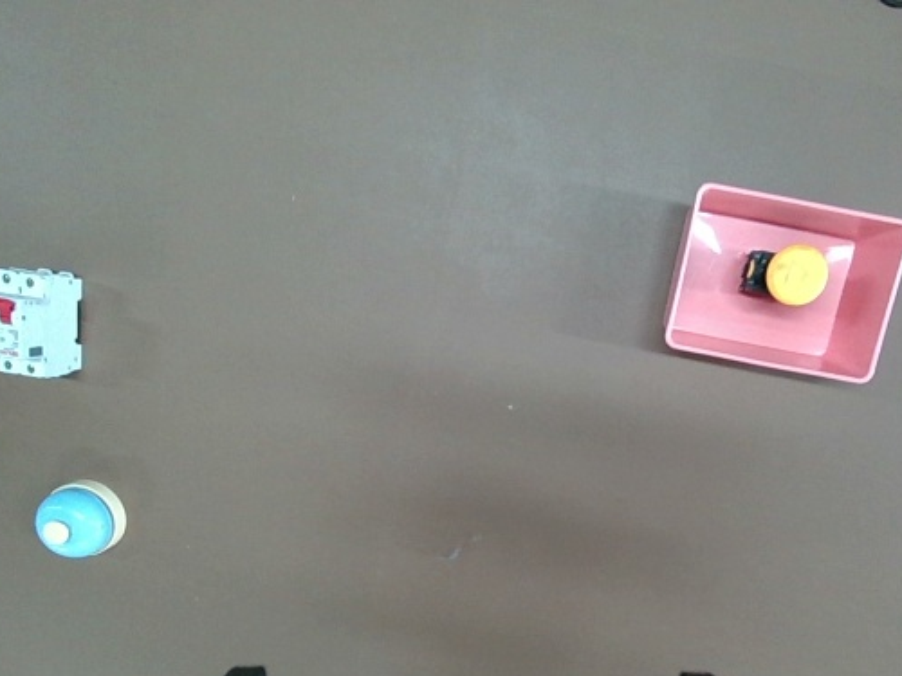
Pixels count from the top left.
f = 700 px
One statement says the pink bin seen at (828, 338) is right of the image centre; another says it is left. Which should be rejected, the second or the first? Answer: The second
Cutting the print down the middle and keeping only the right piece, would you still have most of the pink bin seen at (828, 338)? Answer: Yes
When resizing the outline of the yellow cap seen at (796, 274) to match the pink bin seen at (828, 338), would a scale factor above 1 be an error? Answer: No
